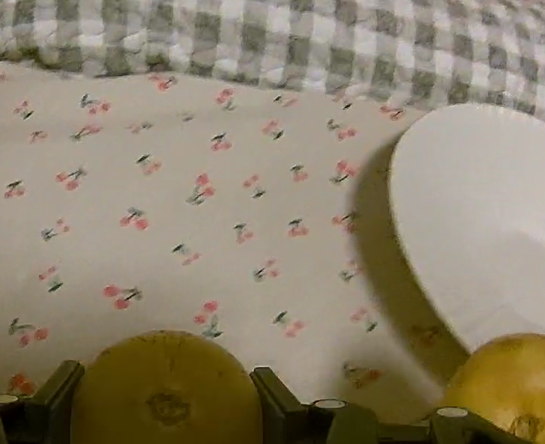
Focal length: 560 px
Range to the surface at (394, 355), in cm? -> about 25.7 cm
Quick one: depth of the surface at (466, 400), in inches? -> about 5.7 in
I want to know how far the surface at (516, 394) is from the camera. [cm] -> about 13.8 cm
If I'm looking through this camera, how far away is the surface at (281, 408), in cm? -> about 11.6 cm
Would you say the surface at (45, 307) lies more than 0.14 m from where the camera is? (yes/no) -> yes
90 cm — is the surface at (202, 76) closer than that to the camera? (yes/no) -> yes
